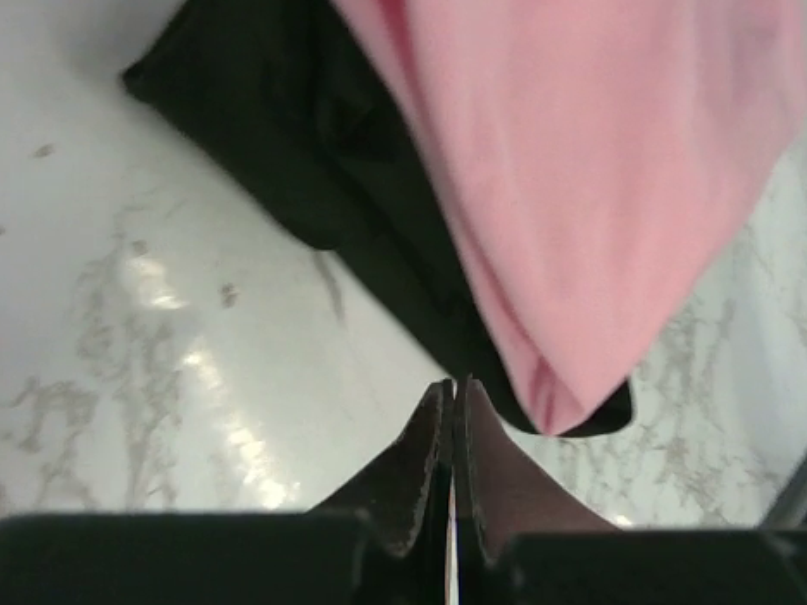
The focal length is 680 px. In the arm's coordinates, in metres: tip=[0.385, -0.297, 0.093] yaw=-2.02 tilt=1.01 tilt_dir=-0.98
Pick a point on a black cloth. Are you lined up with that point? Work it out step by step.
Black cloth: pixel (257, 69)
Spot straight below the gripper: (292, 359)
Gap right in the picture ≈ -0.018 m
Gap up in the picture ≈ 0.082 m
Picture right, in the arm's axes = (cos(yaw), sin(yaw)) = (cos(-2.02), sin(-2.02)) = (-0.434, -0.901)
Picture up, in the arm's axes = (-sin(yaw), cos(yaw)) = (0.901, -0.434)
Move = gap right * picture right + gap up * picture up = -0.018 * (-0.434, -0.901) + 0.082 * (0.901, -0.434) = (0.082, -0.019) m
New position = tip + move = (0.385, -0.297) + (0.082, -0.019) = (0.467, -0.316) m
Distance to move = sqrt(0.082^2 + (-0.019)^2) = 0.084 m
Lined up (within 0.02 m)? 0.084 >= 0.02, so no
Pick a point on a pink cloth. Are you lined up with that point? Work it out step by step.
Pink cloth: pixel (587, 59)
Spot straight below the gripper: (292, 359)
Gap right in the picture ≈ 0.081 m
Gap up in the picture ≈ 0.097 m
Picture right, in the arm's axes = (cos(yaw), sin(yaw)) = (cos(-2.02), sin(-2.02)) = (-0.434, -0.901)
Picture up, in the arm's axes = (-sin(yaw), cos(yaw)) = (0.901, -0.434)
Move = gap right * picture right + gap up * picture up = 0.081 * (-0.434, -0.901) + 0.097 * (0.901, -0.434) = (0.052, -0.115) m
New position = tip + move = (0.385, -0.297) + (0.052, -0.115) = (0.437, -0.412) m
Distance to move = sqrt(0.052^2 + (-0.115)^2) = 0.126 m
Lined up (within 0.02 m)? 0.126 >= 0.02, so no
